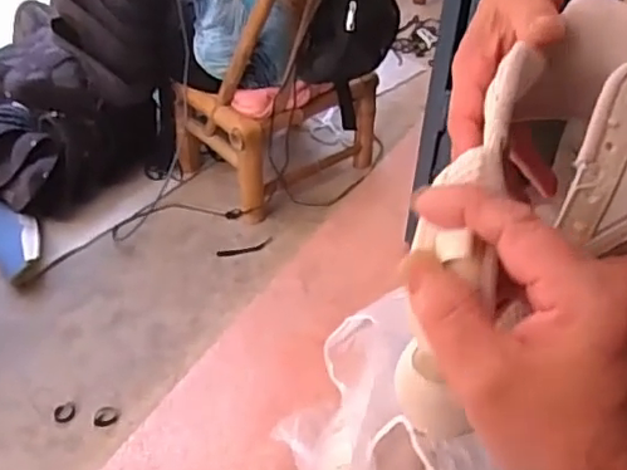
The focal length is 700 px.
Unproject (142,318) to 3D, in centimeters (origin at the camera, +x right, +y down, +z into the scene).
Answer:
(-32.5, 16.1, 134.3)

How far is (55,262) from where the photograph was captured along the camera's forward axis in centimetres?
144.0

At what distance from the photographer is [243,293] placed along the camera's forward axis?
1.415 m

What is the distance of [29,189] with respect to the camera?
1466mm

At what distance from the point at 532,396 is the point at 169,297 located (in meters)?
1.236

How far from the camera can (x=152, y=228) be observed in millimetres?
1525

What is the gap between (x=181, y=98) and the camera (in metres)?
1.494

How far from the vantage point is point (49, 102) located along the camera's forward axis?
1481mm

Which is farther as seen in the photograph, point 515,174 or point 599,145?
point 515,174

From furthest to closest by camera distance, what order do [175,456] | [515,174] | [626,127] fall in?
[175,456]
[515,174]
[626,127]

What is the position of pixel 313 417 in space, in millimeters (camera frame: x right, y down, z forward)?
(1, 286, 1081)

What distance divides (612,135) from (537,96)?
10.1 cm

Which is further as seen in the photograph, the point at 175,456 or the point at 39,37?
the point at 39,37

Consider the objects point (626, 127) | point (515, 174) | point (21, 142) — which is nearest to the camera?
point (626, 127)

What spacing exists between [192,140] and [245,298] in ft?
1.429

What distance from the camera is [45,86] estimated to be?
146.0cm

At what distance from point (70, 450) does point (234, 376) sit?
284 millimetres

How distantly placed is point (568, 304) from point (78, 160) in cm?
144.3

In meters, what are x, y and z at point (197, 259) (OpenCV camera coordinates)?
(-0.242, 0.054, 1.482)

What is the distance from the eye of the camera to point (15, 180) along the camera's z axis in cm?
147.5

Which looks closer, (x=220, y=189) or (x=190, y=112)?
(x=190, y=112)

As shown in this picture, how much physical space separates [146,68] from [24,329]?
1.865 feet

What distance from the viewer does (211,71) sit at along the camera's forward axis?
1.384 m
